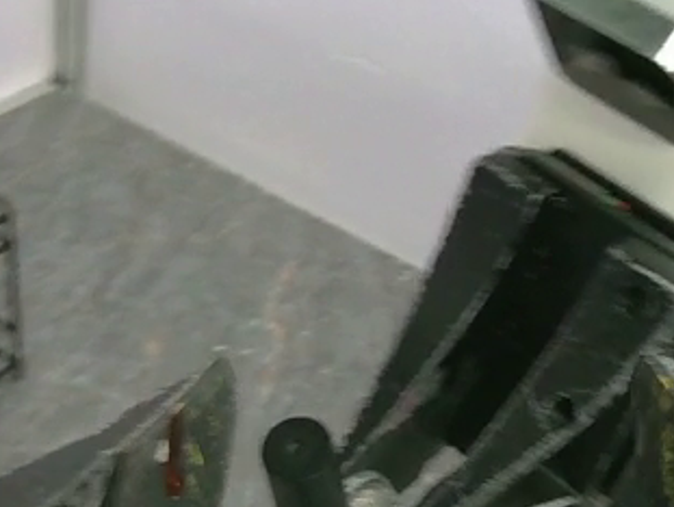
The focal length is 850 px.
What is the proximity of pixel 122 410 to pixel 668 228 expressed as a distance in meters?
0.573

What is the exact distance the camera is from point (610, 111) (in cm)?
20.9

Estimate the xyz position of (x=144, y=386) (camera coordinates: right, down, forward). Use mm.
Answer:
(-157, 110, 721)

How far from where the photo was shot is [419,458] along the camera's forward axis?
0.233 metres

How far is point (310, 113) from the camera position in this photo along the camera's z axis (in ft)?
3.088

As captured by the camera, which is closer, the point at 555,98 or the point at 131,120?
the point at 555,98

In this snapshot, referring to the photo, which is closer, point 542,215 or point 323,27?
point 542,215

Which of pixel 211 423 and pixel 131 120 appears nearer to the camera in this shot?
pixel 211 423

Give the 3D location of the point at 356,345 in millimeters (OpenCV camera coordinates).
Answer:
(20, 88, 808)

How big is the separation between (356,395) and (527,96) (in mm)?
328

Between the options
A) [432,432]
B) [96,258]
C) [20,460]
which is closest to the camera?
[432,432]

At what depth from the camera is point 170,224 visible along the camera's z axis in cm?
88.7

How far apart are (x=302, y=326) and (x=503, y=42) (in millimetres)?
329

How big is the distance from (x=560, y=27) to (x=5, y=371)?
620 mm

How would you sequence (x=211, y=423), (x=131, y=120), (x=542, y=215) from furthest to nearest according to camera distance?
(x=131, y=120) → (x=542, y=215) → (x=211, y=423)

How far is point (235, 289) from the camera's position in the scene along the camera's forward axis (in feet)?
2.740

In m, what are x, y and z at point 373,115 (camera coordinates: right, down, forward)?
(0.041, -0.144, 0.902)

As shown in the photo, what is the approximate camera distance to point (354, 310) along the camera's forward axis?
845 mm

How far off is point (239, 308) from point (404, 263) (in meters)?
0.200

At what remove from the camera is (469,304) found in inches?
8.36

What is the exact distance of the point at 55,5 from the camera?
1.016 metres

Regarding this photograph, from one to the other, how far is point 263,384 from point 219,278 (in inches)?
5.42

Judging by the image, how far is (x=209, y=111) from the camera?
1.008m
